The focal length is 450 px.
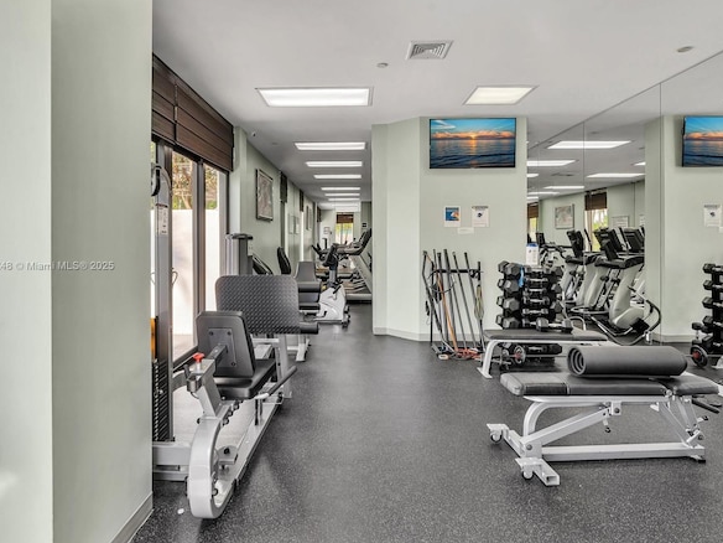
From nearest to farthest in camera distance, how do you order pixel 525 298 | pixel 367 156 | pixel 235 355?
pixel 235 355, pixel 525 298, pixel 367 156

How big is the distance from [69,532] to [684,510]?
8.33 ft

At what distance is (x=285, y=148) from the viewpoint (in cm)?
733

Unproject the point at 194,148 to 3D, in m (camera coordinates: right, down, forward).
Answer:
(-1.74, -1.29, 4.60)

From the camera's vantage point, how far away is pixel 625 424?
10.3ft

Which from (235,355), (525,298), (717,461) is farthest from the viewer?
(525,298)

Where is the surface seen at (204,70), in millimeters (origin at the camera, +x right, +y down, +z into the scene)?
(-1417, -1819, 3976)

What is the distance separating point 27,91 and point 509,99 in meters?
4.73

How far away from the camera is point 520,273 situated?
460 cm

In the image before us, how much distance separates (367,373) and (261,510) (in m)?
2.36

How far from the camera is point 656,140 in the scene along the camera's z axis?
170 inches

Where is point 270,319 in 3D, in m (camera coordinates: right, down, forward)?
(-0.62, 0.33, 3.04)

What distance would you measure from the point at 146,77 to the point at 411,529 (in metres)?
2.29

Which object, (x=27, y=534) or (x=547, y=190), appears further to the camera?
(x=547, y=190)

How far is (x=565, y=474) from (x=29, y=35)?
3.00 m

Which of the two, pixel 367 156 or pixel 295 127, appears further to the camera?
pixel 367 156

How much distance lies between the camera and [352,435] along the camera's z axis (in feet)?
9.50

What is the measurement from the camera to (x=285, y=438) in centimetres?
285

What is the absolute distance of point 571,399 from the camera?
7.85ft

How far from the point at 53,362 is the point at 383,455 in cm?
184

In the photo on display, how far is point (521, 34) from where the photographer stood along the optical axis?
132 inches

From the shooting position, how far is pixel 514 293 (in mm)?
4610

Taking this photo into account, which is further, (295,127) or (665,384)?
(295,127)
